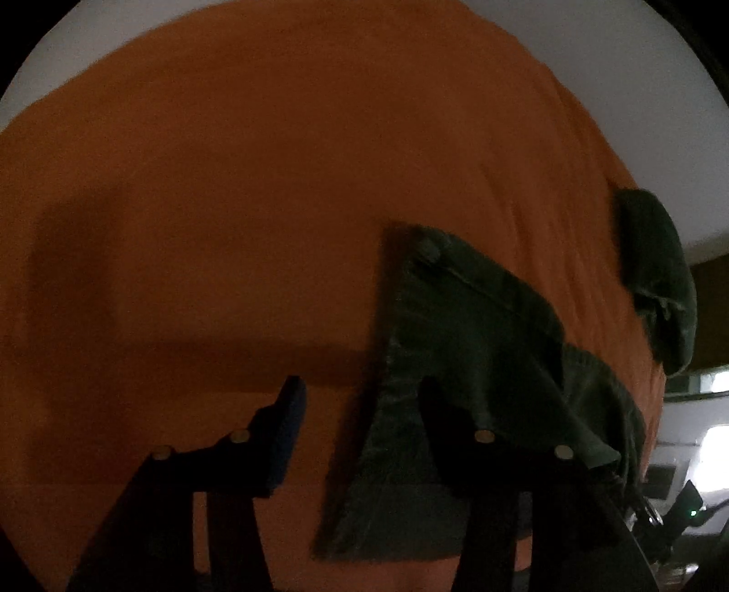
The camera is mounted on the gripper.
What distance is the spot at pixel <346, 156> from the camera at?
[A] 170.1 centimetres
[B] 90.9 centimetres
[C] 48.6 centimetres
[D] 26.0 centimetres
D
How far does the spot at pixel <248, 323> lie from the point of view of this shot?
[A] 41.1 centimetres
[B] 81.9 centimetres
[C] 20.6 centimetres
C
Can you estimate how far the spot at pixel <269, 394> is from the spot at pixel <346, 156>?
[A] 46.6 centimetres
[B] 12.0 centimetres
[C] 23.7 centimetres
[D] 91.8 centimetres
C
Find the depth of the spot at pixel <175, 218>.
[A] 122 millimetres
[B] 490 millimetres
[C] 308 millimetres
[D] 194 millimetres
D
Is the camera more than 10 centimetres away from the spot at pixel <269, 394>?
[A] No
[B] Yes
B
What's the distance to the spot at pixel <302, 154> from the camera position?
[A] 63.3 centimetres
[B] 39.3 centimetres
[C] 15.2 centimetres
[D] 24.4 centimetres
D
